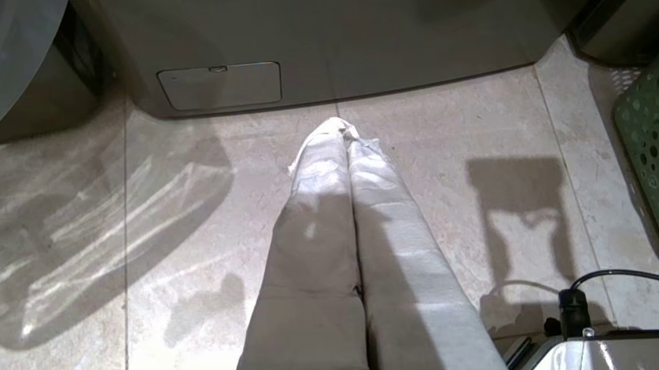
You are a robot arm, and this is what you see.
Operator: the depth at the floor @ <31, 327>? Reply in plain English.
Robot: Around 0.664m.
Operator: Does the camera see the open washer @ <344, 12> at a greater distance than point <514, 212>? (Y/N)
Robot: N
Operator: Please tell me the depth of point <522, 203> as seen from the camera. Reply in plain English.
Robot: 0.768m, roughly.
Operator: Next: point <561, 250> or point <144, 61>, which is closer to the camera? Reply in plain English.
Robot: Closer: point <144, 61>
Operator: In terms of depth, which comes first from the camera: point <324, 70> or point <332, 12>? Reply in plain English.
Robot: Should be point <332, 12>.
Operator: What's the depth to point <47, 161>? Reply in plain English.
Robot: I'd say 0.742m.
